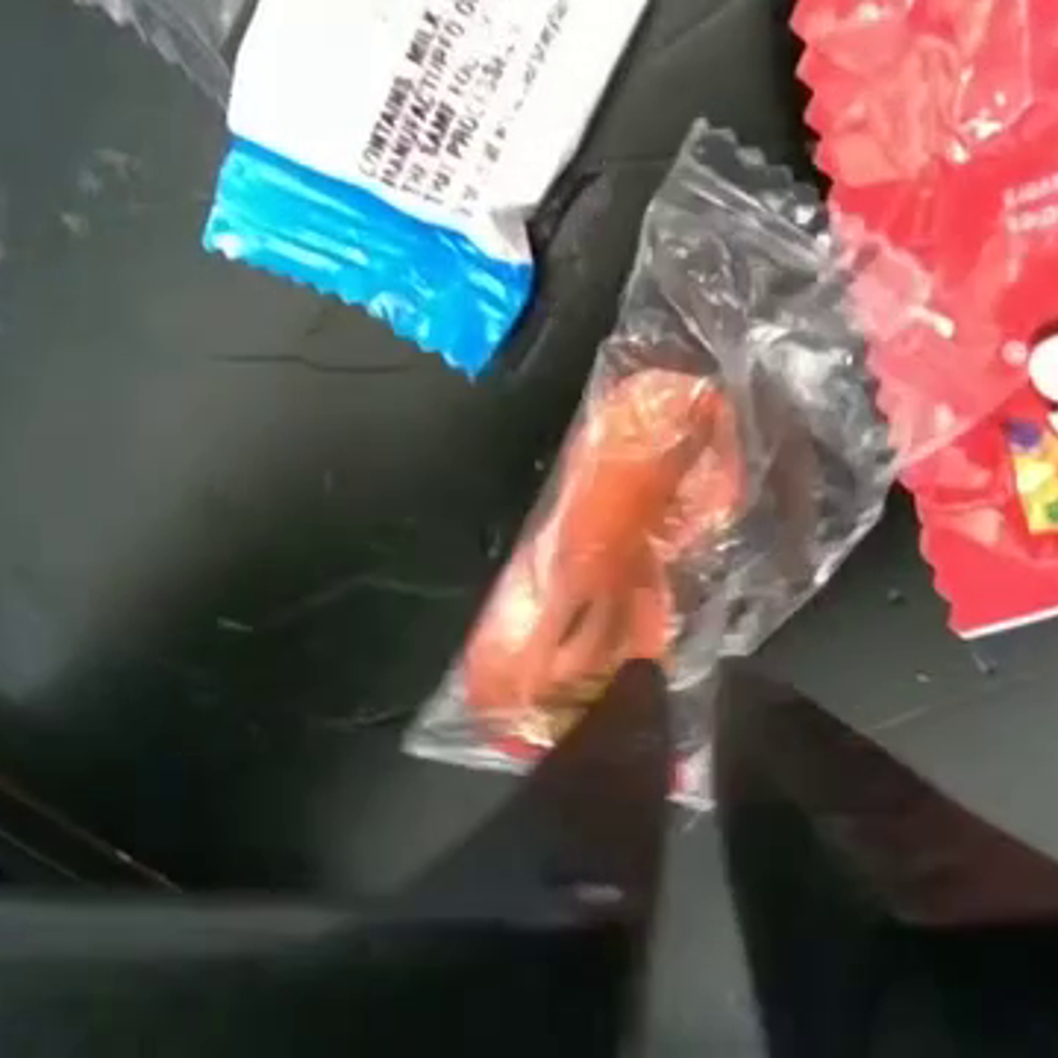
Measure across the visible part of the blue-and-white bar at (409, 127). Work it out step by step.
True size ≈ 3.0 cm
Endpoints: (237, 57), (550, 184)
Apparent size = √((550 − 237)² + (184 − 57)²) = 338 px
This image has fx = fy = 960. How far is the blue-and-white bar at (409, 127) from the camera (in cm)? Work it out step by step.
Distance from the camera = focal length × true size / apparent size = 960 × 3.0 / 338 = 8.5 cm
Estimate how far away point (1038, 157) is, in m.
0.080
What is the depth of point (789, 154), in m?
0.091
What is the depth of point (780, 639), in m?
0.114
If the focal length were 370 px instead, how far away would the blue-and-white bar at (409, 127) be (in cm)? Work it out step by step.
Distance from the camera = focal length × true size / apparent size = 370 × 3.0 / 338 = 3.3 cm
